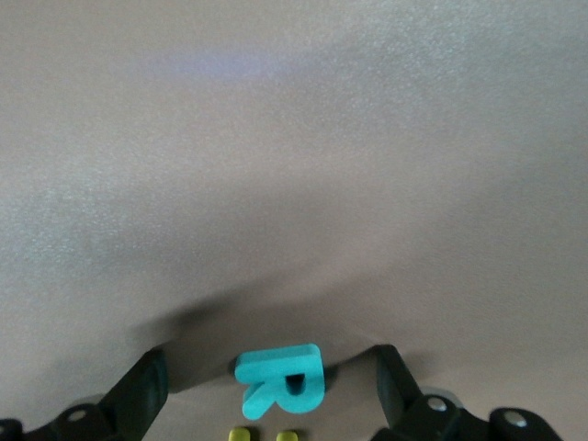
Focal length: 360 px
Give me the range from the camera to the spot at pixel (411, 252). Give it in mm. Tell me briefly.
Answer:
Along the camera's viewing axis, the spot at pixel (411, 252) is 135 mm out.
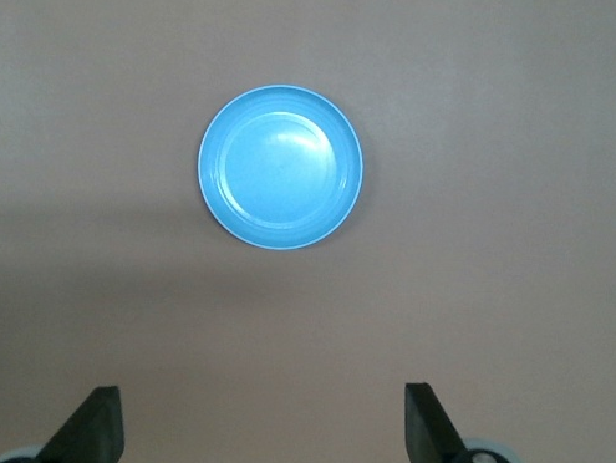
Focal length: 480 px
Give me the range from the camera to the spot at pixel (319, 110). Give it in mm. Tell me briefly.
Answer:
Along the camera's viewing axis, the spot at pixel (319, 110) is 578 mm out.
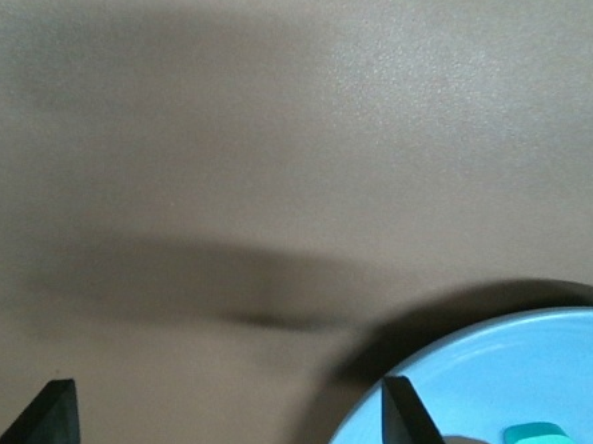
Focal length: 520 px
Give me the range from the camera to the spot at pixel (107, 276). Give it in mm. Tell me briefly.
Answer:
Along the camera's viewing axis, the spot at pixel (107, 276) is 200 mm out.
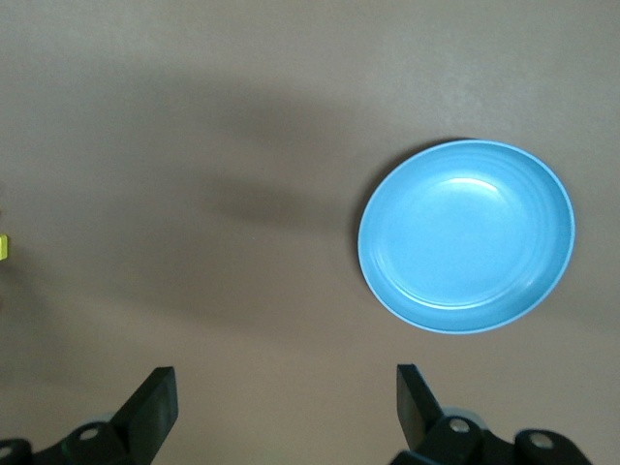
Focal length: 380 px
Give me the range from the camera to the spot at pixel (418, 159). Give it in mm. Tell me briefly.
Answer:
Along the camera's viewing axis, the spot at pixel (418, 159) is 337 mm out.
